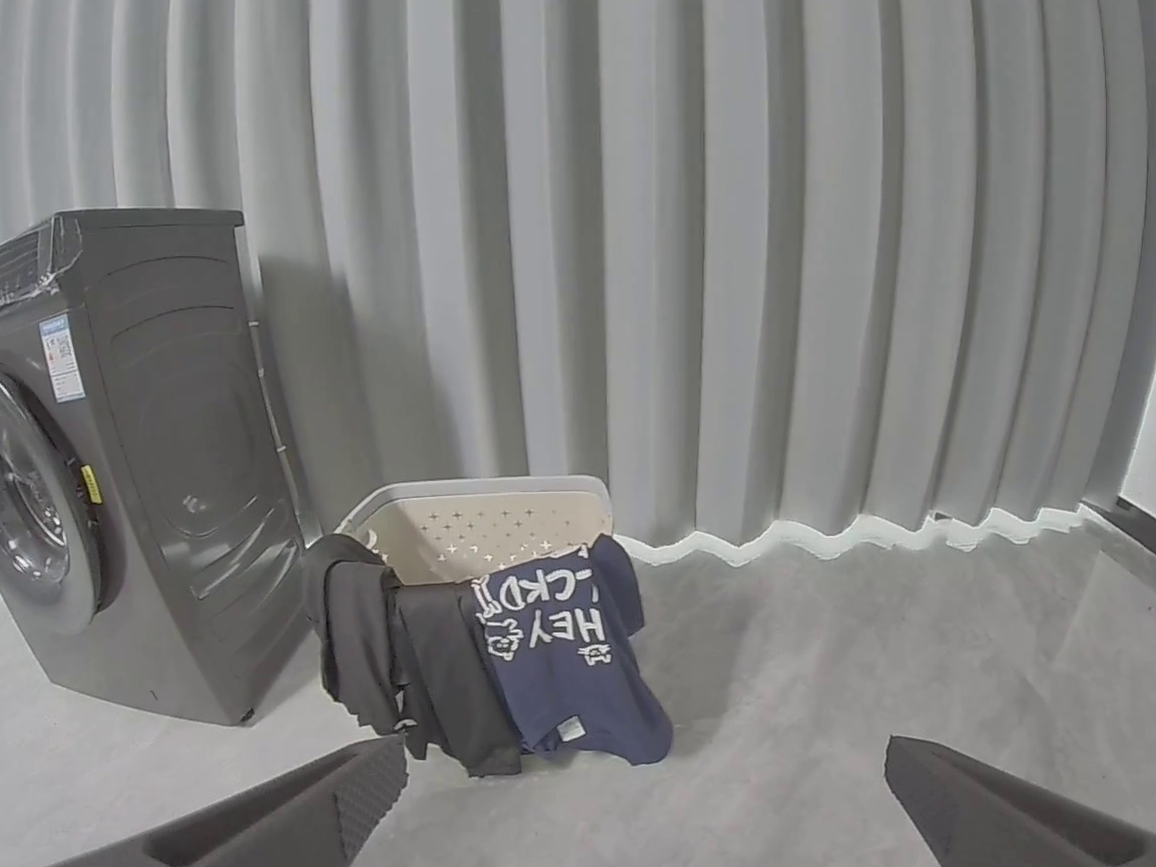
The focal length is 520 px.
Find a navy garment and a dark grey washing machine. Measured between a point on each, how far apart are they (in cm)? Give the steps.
Navy garment: pixel (557, 619), depth ≈ 57.6 cm
Dark grey washing machine: pixel (164, 523), depth ≈ 59.7 cm
Gap across the image ≈ 60.7 cm
Depth gap = 59.7 - 57.6 = 2.1 cm
Total distance = sqrt(gap across the image^2 + depth gap^2) = sqrt(60.7^2 + 2.1^2) = 60.7 cm
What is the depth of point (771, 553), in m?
1.24
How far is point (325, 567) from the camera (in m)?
0.57
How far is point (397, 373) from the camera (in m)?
1.04
